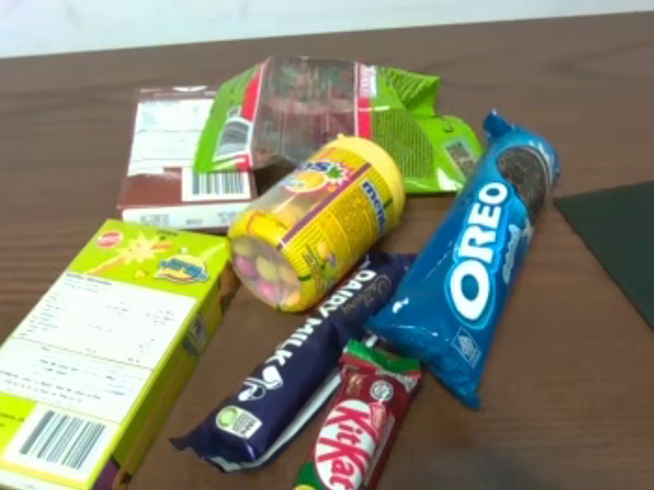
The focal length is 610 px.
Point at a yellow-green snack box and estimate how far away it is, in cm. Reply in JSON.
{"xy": [47, 427], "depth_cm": 23.9}
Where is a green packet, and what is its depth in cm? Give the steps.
Position in the image: (300, 101)
Edge pixels: (211, 110), (474, 136)
Apparent size = sqrt((474 - 211)^2 + (136 - 110)^2) = 264 px
True size ≈ 16.9 cm
Distance from the camera = focal length * true size / apparent size = 610 * 16.9 / 264 = 39.0 cm
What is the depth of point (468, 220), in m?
0.28
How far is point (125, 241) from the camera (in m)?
0.32
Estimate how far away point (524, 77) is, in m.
0.47
